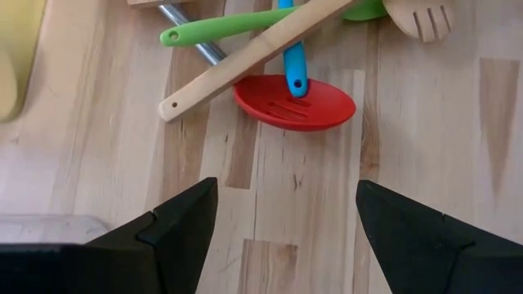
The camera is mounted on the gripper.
Query: Reading the scene left to right like a line of text, which comes first, the red spoon @ [313, 113] or the slotted wooden spoon @ [422, 16]?
Result: the red spoon
Query: Reading the photo as a north-up map, which of the pale yellow handle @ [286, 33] or the red spoon @ [313, 113] would you reach first when walking in from its southern edge?
Result: the red spoon
Query: Assuming the lens faces south, is the slotted wooden spoon @ [422, 16] east or west of the pale yellow handle?
Result: west
